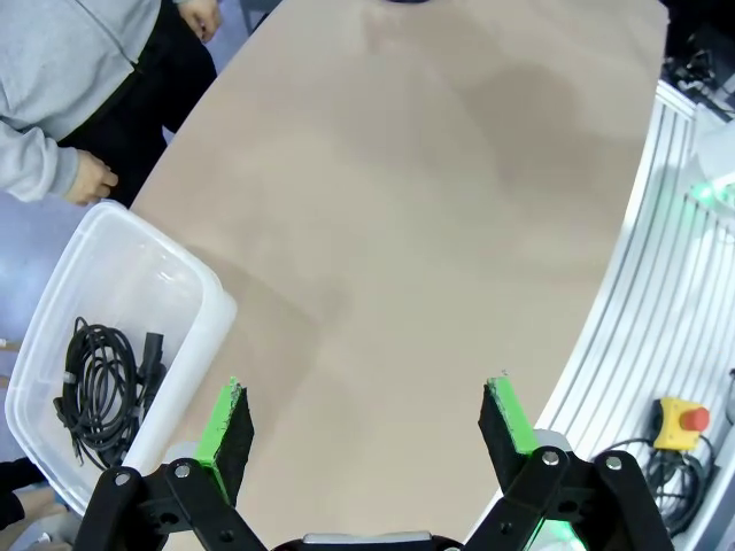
**How far back from the lens is the point at (x=579, y=344)? Report lengths in cm. Round it. Format: JSON**
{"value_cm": 58}

**How far back from the lens is the point at (x=422, y=339)? Report lengths in cm. Round it. Format: JSON**
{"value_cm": 46}

**How far back from the lens is the point at (x=299, y=93)? Report lengths in cm. Round it. Format: JSON**
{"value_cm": 52}

